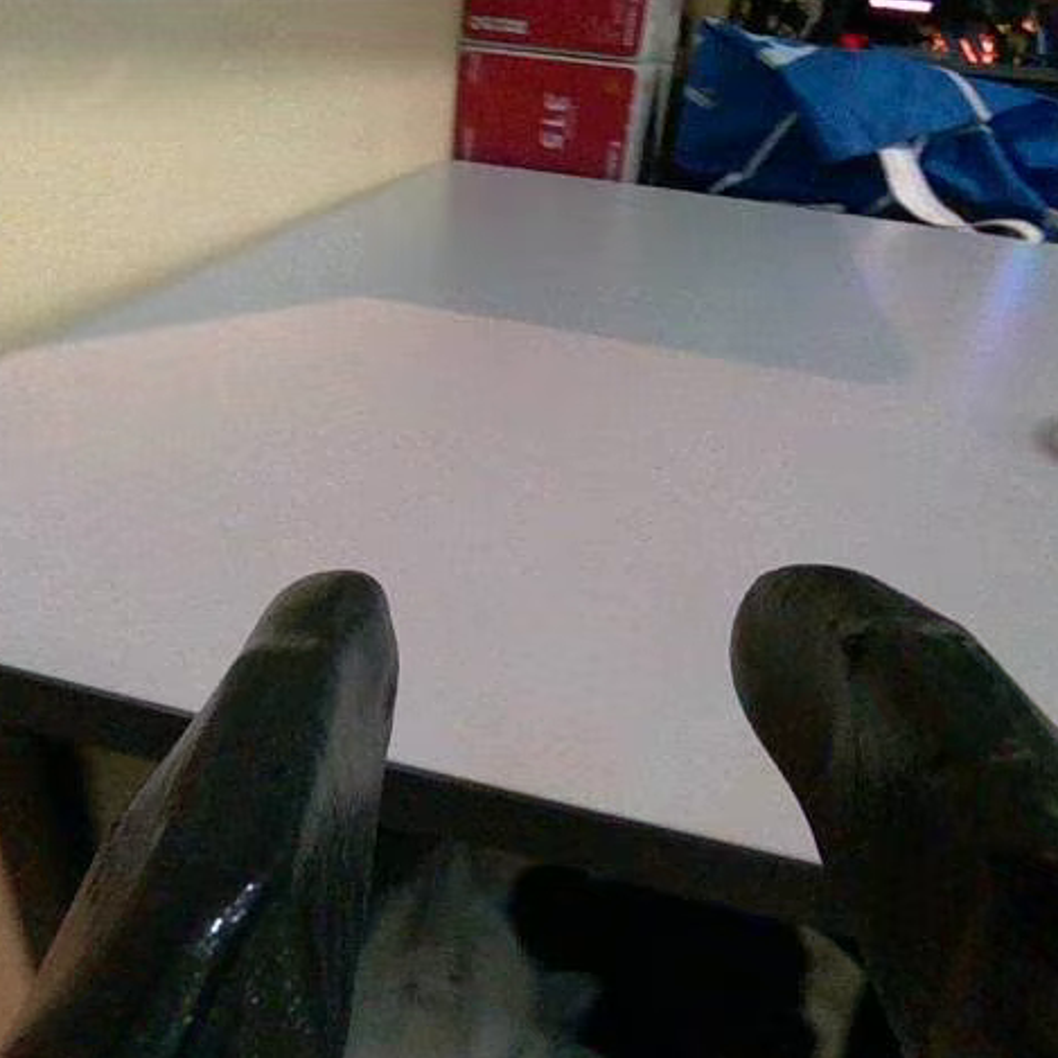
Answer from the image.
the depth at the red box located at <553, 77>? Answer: 83.6 centimetres.
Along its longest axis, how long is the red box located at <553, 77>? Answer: 20.1 centimetres.
